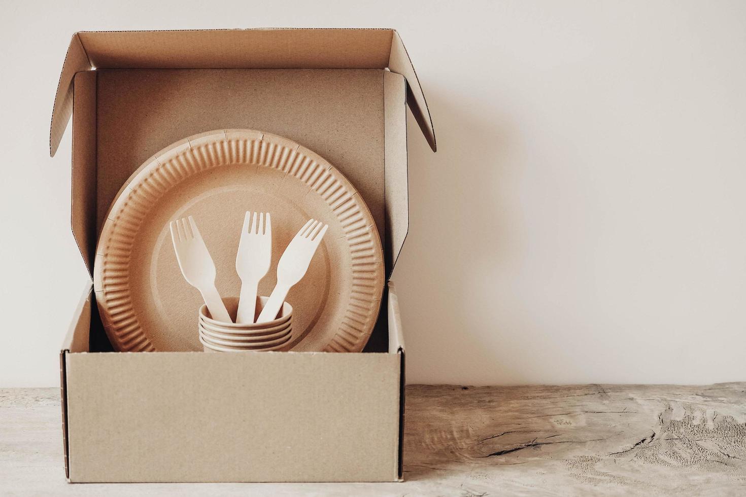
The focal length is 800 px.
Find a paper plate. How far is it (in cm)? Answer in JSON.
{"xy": [219, 219], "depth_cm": 65.7}
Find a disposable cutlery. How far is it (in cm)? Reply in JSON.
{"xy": [253, 260], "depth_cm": 63.5}
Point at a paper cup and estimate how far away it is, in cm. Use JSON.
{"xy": [250, 325], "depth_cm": 56.7}
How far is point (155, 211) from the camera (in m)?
0.652
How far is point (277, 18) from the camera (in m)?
0.676
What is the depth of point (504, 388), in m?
0.724
